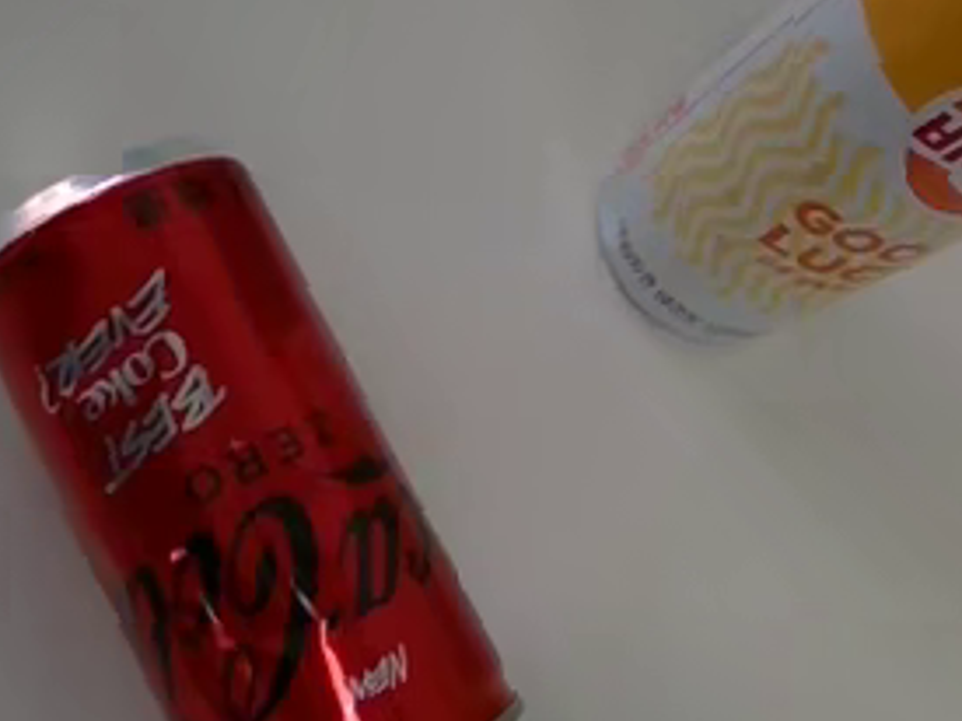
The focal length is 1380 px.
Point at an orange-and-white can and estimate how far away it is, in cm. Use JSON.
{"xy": [886, 103], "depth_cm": 21.1}
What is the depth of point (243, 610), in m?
0.200
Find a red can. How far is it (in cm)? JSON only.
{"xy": [239, 544], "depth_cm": 20.0}
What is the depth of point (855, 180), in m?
0.225
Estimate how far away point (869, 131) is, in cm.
21.7
